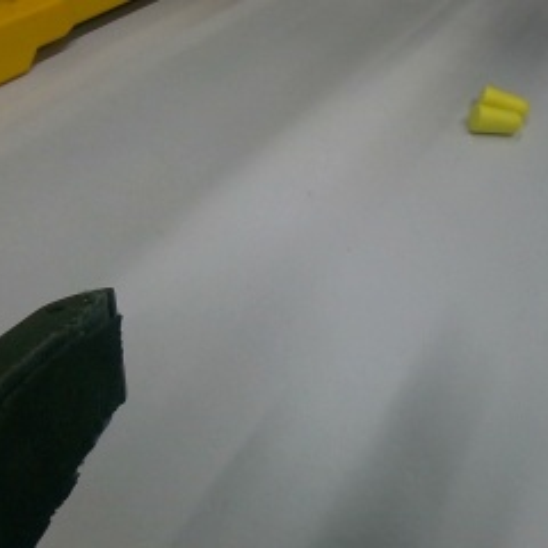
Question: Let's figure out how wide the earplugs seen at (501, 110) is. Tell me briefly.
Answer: The width across the earplugs seen at (501, 110) works out to 2.6 cm.

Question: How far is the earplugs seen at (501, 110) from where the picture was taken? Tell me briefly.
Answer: The distance between the lens and the earplugs seen at (501, 110) is 22.9 cm.

